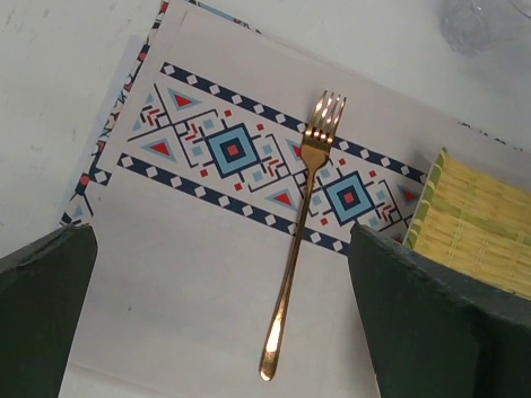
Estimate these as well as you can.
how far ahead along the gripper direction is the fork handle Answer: Roughly 1.1 inches.
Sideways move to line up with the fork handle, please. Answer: Right by 1.5 inches.
